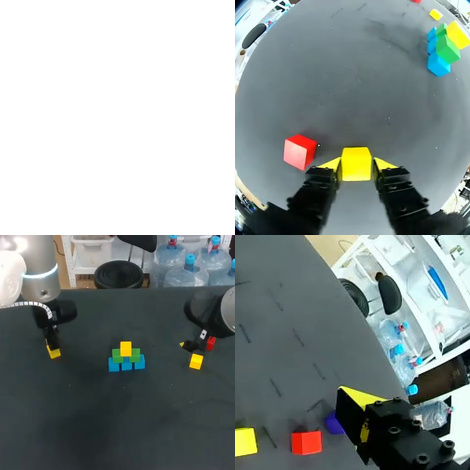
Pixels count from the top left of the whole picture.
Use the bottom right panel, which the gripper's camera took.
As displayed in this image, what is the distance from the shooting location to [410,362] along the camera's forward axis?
131.0 centimetres

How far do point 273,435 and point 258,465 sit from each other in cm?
4.7

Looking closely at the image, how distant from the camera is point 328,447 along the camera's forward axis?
28.9 cm

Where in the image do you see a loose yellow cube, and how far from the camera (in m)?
(239, 441), 0.171 m

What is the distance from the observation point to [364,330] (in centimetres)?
46.4

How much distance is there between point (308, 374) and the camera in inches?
12.06

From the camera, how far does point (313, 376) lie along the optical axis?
313 millimetres

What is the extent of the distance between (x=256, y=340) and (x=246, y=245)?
21.0cm

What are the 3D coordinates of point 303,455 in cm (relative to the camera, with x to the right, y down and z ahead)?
(-5.6, 15.0, 25.4)

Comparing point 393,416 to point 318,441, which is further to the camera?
point 318,441

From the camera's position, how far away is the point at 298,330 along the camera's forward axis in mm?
321

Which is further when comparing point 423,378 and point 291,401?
point 423,378

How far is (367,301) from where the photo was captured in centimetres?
142.9

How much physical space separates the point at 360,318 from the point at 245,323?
283mm

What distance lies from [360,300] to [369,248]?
1.530 feet

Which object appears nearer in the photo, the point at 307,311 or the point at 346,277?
the point at 307,311

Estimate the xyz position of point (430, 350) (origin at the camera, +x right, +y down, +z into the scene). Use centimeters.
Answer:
(76.5, 0.6, 180.3)

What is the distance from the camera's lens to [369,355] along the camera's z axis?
0.444 m

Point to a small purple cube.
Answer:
(334,423)
